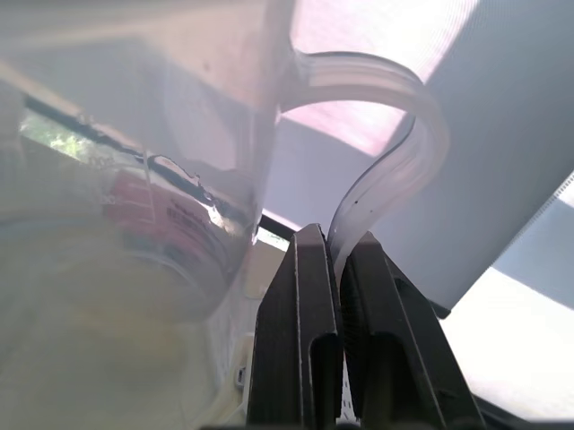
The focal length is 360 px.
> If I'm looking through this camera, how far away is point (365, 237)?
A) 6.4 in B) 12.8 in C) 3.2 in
C) 3.2 in
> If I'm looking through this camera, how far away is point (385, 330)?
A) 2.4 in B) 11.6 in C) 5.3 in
A) 2.4 in
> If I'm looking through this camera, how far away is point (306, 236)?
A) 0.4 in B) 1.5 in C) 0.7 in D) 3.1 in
D) 3.1 in
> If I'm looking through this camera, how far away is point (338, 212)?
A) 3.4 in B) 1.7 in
A) 3.4 in
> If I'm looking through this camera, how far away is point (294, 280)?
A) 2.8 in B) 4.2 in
A) 2.8 in
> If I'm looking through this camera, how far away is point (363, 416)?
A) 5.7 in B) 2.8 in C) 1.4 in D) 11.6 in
B) 2.8 in
